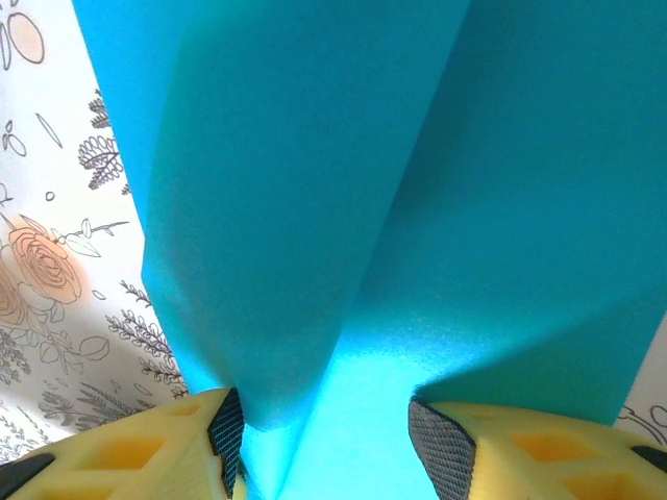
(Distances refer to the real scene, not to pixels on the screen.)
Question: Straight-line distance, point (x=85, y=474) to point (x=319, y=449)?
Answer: Approximately 62 millimetres.

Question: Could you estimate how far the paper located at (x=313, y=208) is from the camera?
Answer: Approximately 71 millimetres.

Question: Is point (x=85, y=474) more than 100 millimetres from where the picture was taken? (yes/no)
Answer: No.

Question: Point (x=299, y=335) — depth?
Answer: Approximately 86 millimetres.

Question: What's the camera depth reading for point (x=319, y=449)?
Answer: Approximately 107 millimetres.

